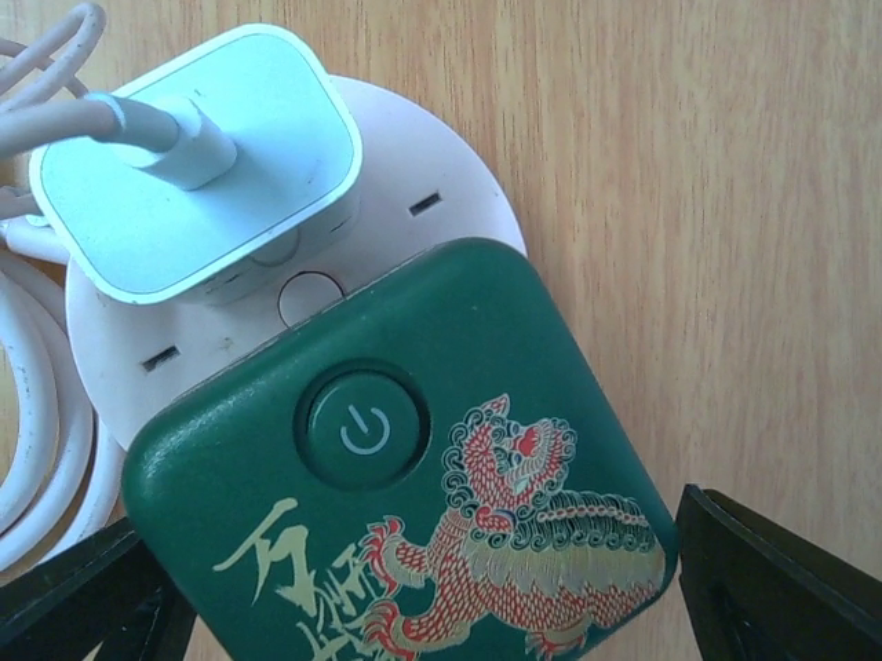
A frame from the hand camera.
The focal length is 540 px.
**With the camera looking straight north, which compass direction, east or west, leads from the socket strip toward the white charger plug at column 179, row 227?**
west

**Would the left-right distance between the white charger plug and the socket strip start shrinking if the white charger plug rolled toward the right of the picture?**
yes

**Suppose a leash fixed at the camera lets a toy go as far as the socket strip at most. Could the toy get to the white charger plug?**
yes

